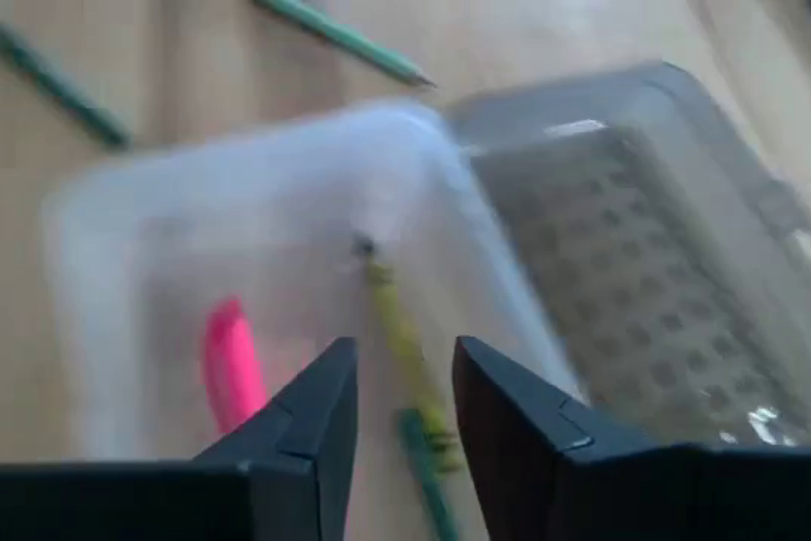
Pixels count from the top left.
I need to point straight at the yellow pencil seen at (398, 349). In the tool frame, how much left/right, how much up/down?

0.004 m to the right and 0.035 m down

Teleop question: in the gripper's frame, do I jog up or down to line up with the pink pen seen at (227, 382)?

down

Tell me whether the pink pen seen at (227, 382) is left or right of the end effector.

left

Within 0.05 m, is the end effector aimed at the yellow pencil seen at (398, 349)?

yes

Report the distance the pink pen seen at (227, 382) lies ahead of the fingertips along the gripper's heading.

0.041 m

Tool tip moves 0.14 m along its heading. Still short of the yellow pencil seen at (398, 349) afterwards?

no

